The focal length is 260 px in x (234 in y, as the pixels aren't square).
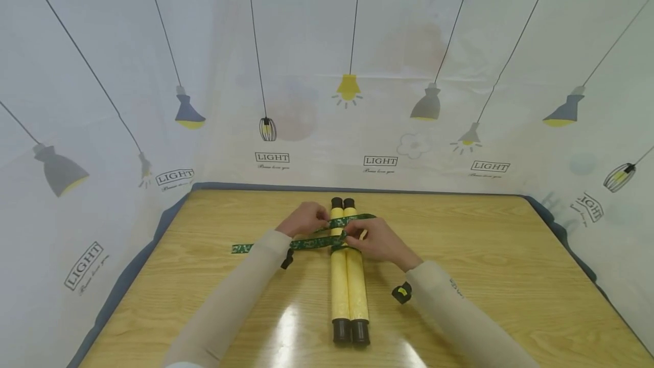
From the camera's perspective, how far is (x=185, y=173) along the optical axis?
666 millimetres

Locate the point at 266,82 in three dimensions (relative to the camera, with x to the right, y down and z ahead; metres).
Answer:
(-0.131, -0.247, 0.562)

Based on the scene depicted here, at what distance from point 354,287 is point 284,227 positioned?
192 mm

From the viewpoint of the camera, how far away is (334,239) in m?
0.562

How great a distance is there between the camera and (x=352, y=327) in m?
0.463

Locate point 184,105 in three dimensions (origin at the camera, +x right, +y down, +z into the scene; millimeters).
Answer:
(-305, -189, 552)

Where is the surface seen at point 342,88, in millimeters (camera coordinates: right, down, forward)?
(36, -237, 569)

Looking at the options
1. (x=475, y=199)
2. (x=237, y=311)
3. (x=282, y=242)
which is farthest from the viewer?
(x=475, y=199)

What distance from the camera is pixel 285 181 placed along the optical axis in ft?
2.480

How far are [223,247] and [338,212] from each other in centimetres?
29.9

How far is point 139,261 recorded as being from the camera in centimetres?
58.3

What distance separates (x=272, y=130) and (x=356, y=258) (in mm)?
397

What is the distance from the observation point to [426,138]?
0.654 metres

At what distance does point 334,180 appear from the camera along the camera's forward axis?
0.752 m

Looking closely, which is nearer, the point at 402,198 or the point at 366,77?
the point at 366,77

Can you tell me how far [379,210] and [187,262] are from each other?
494mm

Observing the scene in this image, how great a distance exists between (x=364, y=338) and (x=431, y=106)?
21.70 inches

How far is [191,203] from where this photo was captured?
28.84 inches

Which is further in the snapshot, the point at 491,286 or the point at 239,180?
the point at 239,180

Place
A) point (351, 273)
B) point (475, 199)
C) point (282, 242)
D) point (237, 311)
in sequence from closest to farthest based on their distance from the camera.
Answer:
point (237, 311), point (282, 242), point (351, 273), point (475, 199)

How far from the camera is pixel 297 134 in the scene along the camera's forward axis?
2.148ft

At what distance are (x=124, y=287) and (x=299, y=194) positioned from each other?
46.2 cm

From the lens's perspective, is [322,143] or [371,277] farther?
[322,143]
